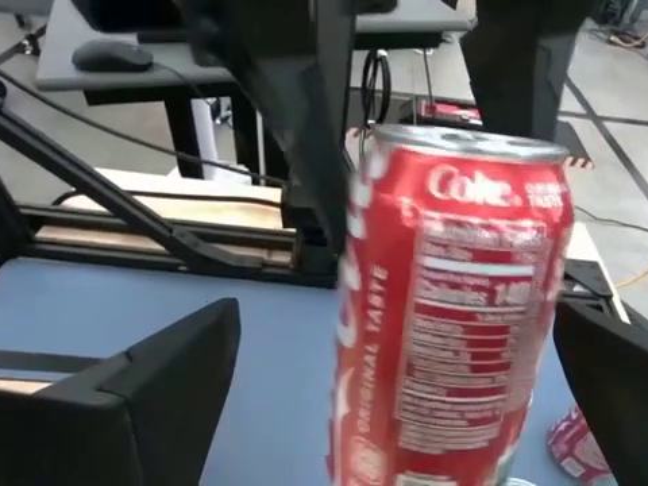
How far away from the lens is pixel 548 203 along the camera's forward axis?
98 millimetres

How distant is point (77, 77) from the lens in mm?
711

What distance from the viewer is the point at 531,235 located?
9.6cm

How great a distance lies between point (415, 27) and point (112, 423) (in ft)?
3.045

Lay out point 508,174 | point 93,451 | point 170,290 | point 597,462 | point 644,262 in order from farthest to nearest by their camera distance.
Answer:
1. point 644,262
2. point 170,290
3. point 597,462
4. point 508,174
5. point 93,451

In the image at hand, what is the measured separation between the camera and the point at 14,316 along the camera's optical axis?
49.5 centimetres

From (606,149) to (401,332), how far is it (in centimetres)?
309.3

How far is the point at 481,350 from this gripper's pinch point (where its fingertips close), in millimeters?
20

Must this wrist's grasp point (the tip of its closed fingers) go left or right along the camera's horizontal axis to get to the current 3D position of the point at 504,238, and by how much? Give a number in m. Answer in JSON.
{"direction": "right", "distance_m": 0.020}

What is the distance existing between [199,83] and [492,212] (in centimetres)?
74.5

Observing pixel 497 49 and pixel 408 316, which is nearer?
pixel 408 316

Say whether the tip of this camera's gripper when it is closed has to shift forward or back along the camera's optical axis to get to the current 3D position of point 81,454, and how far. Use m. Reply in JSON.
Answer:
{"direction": "back", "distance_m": 0.051}

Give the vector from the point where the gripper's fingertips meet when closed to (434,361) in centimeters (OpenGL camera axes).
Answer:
(0.7, -1.0, 0.0)

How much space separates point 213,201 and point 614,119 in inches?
125.88

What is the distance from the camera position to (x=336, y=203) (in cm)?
13.7

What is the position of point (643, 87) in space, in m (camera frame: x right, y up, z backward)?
(2.537, 1.242, -3.247)

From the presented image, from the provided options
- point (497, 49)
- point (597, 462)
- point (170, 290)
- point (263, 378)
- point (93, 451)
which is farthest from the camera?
point (170, 290)

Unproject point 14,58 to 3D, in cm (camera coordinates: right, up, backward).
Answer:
(-169.3, 101.2, -255.6)

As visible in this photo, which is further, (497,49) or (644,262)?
(644,262)

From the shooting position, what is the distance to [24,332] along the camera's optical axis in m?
0.482

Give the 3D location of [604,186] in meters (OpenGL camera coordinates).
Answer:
(1.551, 0.310, -2.285)

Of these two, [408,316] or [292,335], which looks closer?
[408,316]

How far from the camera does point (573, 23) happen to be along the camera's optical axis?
0.131 metres

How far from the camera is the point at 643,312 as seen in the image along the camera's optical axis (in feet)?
5.484

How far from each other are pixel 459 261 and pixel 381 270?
19 mm

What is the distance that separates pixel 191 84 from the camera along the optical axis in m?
0.748

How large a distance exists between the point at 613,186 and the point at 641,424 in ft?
8.955
